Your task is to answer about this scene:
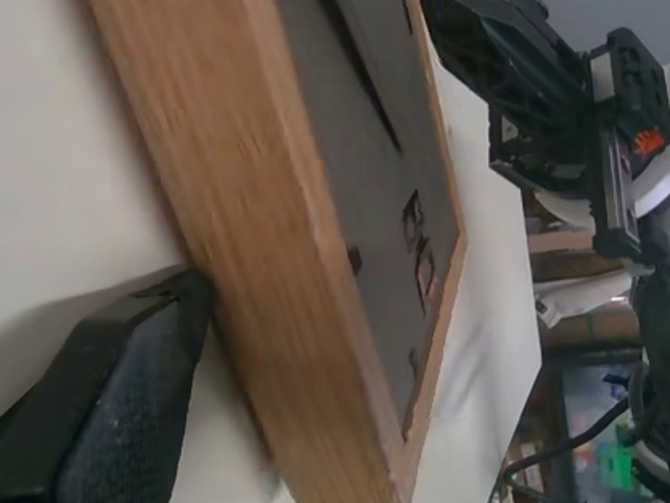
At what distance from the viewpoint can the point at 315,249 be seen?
8.9 cm

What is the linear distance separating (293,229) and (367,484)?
0.048m

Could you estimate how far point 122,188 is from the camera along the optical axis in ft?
0.302

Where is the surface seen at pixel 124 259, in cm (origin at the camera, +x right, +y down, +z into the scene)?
(-2.9, 0.1, 9.0)

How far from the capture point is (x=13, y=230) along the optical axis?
7.7cm

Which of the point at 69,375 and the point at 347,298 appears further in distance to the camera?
the point at 347,298

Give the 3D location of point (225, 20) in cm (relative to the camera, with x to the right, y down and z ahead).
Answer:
(-1.3, -2.8, 7.8)

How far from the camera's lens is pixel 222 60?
80mm

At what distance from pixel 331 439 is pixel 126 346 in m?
0.046

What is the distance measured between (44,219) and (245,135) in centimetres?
2.7

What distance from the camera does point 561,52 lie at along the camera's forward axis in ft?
0.672

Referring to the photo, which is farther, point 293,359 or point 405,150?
point 405,150

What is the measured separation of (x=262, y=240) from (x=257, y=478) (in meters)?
0.052

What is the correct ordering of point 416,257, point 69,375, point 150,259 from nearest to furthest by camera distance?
point 69,375 → point 150,259 → point 416,257

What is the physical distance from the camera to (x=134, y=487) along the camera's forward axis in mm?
71

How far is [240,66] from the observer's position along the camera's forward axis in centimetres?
8.0

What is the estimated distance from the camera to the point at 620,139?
0.202m

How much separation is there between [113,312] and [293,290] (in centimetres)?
2.6

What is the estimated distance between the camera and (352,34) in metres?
0.117

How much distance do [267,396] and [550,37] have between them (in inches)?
6.24

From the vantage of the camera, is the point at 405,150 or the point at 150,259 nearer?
the point at 150,259

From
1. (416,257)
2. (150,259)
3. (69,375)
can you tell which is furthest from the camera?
(416,257)

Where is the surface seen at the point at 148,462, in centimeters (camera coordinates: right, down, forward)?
(-2.2, 2.4, 7.5)
